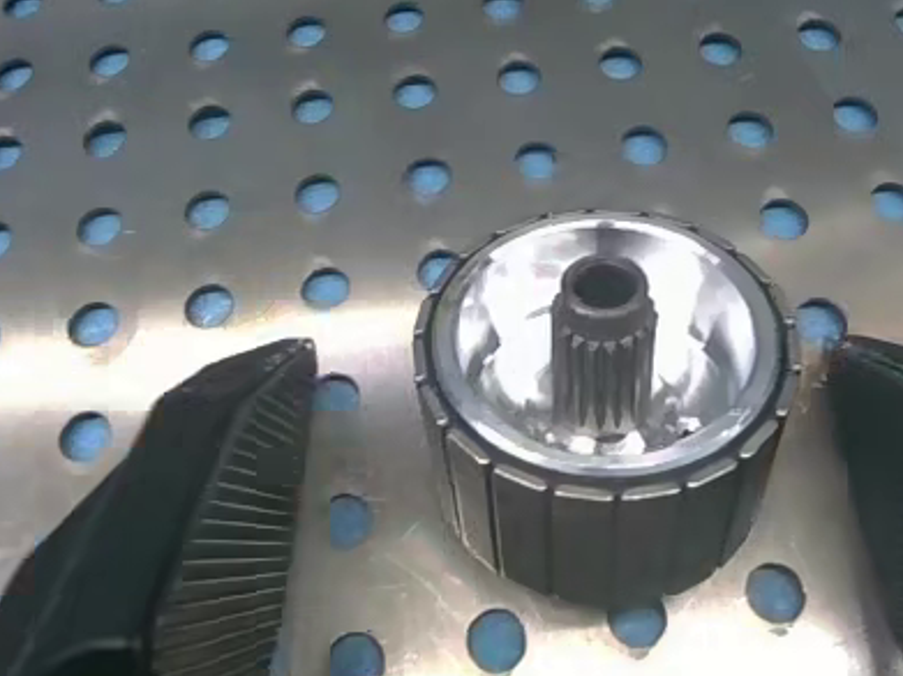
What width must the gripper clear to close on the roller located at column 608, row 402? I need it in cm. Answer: 3.7 cm
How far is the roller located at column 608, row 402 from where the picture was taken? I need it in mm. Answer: 88 mm
